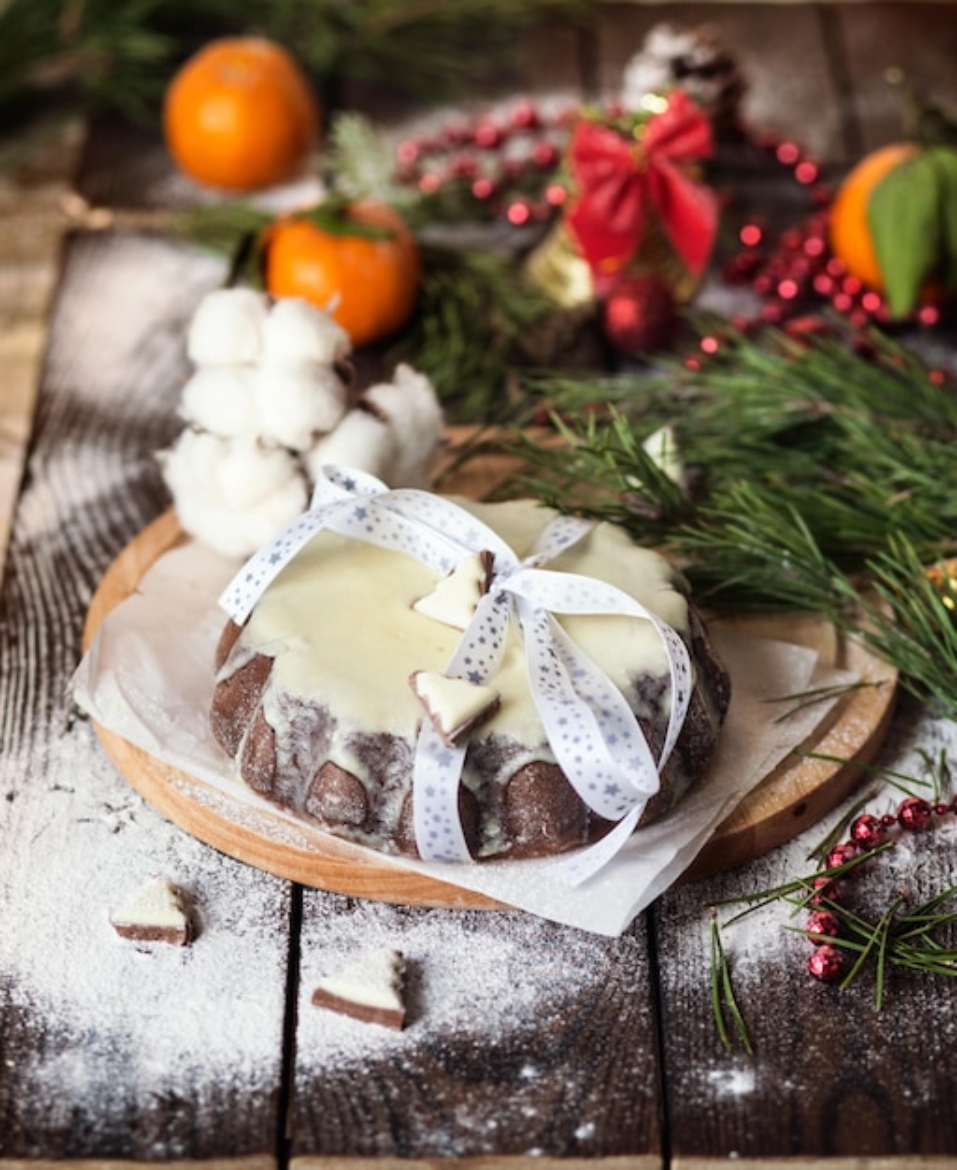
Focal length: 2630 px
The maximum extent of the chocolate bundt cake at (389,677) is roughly 18 cm.
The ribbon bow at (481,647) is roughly 16 cm across.
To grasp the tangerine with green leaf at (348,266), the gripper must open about 8 cm.
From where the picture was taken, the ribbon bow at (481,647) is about 94 cm away.
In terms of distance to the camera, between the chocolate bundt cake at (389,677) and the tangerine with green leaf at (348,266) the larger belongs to the tangerine with green leaf.
